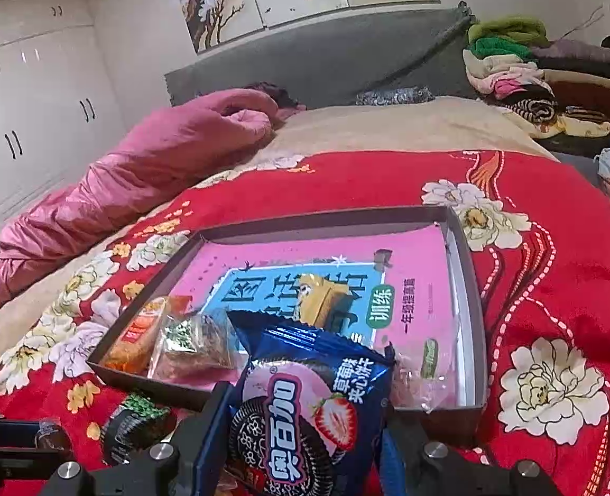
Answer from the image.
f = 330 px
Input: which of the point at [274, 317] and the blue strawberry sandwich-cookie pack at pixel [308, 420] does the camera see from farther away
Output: point at [274, 317]
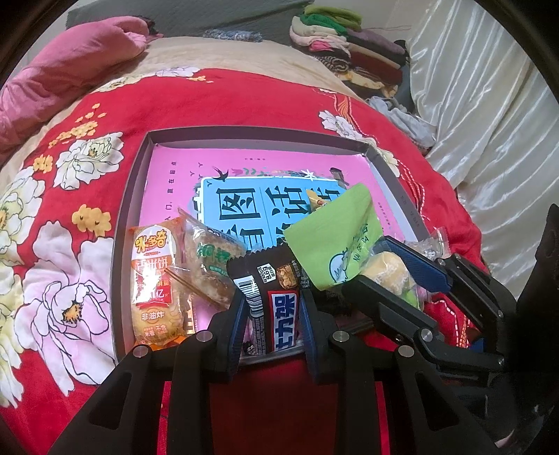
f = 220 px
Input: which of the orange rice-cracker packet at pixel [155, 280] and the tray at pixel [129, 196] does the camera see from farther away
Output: tray
